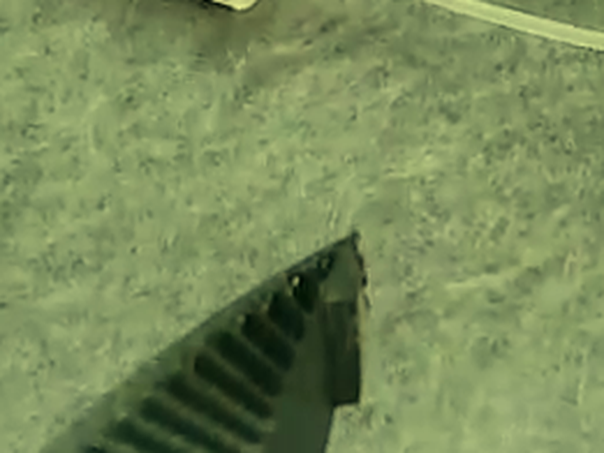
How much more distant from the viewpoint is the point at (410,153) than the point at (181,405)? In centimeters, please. About 8.4 cm.
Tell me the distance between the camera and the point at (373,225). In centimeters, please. About 18.7 cm.
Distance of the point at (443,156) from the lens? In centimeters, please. About 18.7 cm.
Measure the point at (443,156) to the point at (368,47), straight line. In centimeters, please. About 2.6 cm.
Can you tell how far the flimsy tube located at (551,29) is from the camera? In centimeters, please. About 18.3 cm.
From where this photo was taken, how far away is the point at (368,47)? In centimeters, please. About 19.4 cm.
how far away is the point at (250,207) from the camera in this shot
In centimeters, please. About 19.2 cm.
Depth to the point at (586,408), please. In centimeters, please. About 17.3 cm.
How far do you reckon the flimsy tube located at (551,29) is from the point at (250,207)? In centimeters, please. About 6.4 cm.
